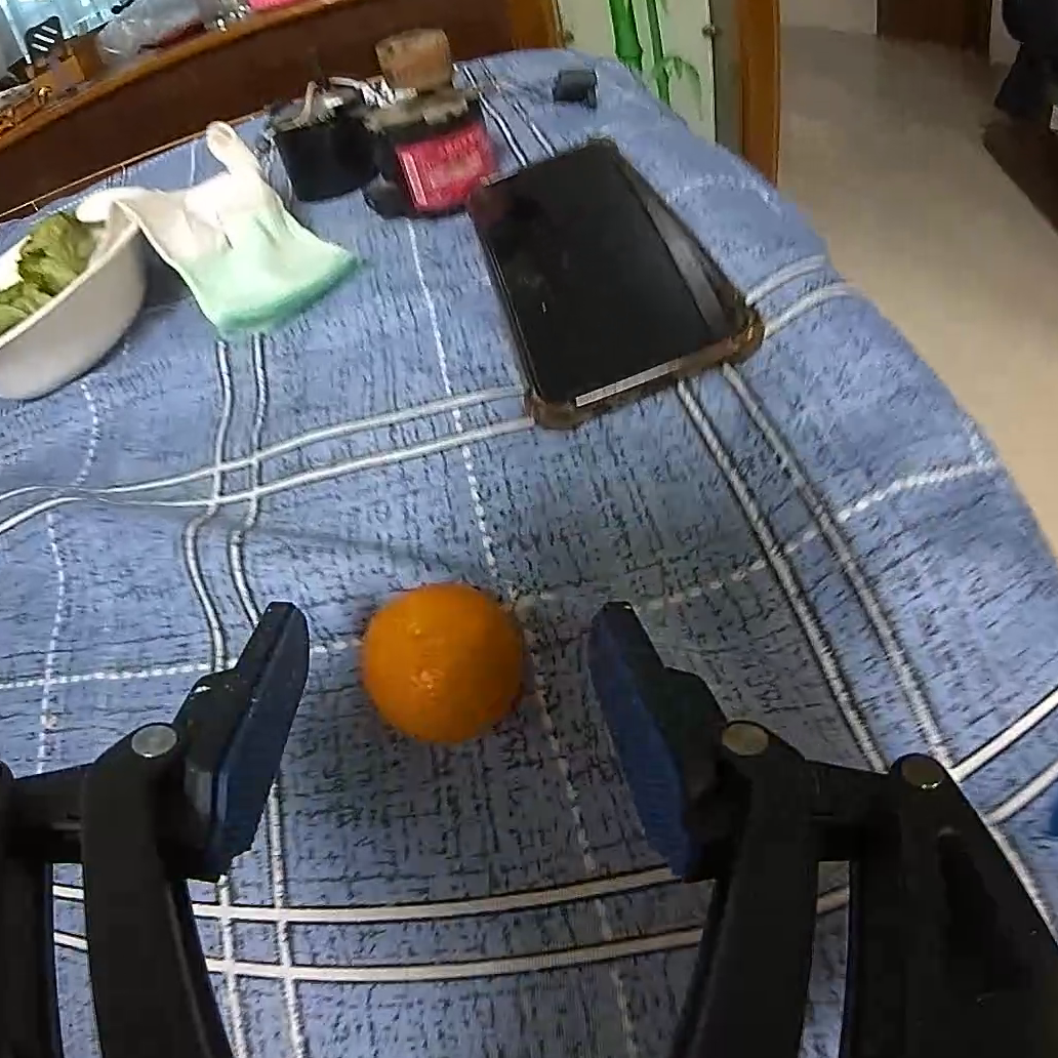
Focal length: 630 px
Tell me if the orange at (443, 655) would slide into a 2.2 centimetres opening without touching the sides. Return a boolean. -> False
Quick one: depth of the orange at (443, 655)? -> ~12.1 centimetres
